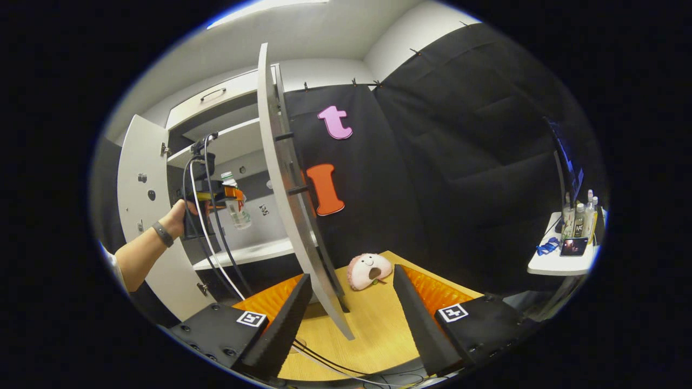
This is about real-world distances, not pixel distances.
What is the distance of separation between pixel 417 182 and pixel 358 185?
0.374 m

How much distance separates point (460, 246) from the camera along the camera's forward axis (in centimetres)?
80.2

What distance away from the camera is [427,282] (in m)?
0.103

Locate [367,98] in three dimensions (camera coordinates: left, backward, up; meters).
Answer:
(-0.158, -1.122, 0.880)

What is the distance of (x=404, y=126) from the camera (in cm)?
102.8

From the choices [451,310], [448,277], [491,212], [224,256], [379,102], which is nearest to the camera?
[451,310]

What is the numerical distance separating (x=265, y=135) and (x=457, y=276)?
1191mm

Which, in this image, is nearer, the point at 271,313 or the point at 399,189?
the point at 271,313

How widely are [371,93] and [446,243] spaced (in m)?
1.348

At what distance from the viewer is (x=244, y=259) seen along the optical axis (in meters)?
0.464

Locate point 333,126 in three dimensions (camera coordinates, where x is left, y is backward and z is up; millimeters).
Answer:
(89, -1046, 541)

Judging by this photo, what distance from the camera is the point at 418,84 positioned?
2.660 feet

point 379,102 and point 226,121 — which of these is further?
point 379,102

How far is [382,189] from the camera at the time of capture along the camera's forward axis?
104.9 cm

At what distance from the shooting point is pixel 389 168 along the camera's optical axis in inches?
41.98

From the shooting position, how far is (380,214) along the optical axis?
103.6 centimetres

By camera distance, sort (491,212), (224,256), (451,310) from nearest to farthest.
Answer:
1. (451,310)
2. (224,256)
3. (491,212)

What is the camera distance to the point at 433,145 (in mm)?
872

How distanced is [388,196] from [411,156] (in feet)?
1.079

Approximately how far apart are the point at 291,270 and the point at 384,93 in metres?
1.534

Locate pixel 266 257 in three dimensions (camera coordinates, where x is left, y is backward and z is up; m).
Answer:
(0.249, -0.468, -0.206)

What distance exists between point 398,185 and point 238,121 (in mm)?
996

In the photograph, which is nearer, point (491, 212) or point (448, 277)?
point (491, 212)
